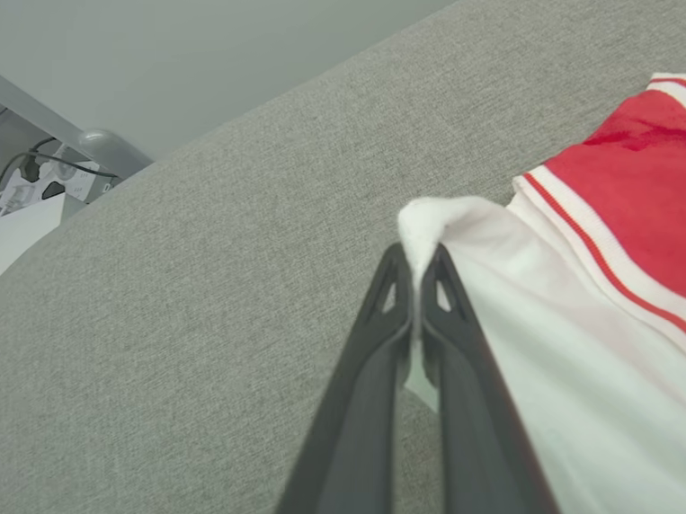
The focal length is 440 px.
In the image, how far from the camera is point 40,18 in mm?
390

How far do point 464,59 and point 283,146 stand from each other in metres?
0.11

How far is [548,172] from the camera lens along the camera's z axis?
169 mm

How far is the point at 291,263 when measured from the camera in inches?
8.24

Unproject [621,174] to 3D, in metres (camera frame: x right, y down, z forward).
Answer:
(0.108, -0.032, 0.157)

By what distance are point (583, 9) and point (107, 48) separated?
1.381 ft

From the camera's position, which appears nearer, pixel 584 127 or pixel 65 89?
pixel 584 127

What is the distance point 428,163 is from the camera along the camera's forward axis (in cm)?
20.2

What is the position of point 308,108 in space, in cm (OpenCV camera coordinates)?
(-2.0, -8.9, 25.9)

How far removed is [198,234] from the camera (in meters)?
0.24

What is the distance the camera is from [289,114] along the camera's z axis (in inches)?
10.42

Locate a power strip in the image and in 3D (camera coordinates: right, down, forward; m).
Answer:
(40, 181), at (-0.564, -0.143, 0.875)

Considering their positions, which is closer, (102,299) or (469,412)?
(469,412)

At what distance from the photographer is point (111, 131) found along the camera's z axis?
519 millimetres

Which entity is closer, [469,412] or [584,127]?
[469,412]

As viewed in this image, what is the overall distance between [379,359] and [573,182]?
0.13m

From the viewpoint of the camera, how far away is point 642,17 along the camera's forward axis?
0.19 metres

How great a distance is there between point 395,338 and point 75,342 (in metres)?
0.23
